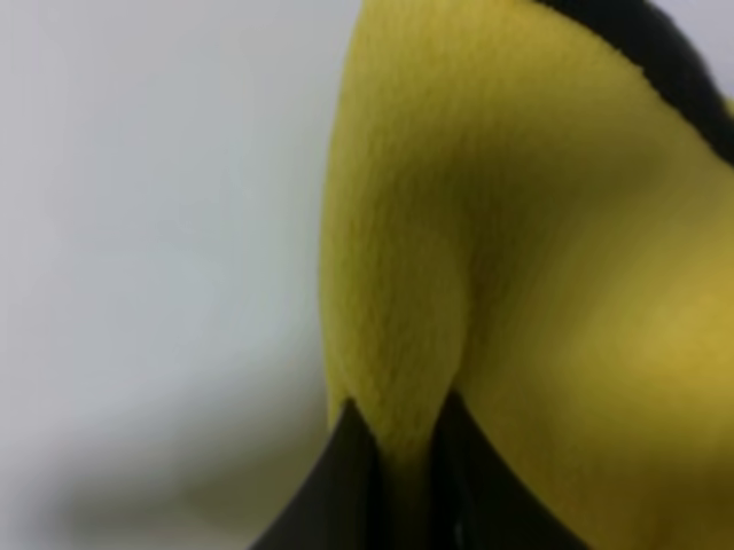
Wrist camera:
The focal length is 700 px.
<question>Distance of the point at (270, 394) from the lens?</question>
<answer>17.1 cm</answer>
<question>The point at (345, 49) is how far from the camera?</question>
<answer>16.9 cm</answer>
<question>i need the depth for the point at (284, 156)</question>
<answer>16.6 cm</answer>
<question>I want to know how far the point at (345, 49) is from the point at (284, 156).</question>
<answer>3.0 cm</answer>
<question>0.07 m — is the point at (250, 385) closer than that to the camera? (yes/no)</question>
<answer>no</answer>
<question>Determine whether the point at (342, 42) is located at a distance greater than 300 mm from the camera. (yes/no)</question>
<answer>no</answer>
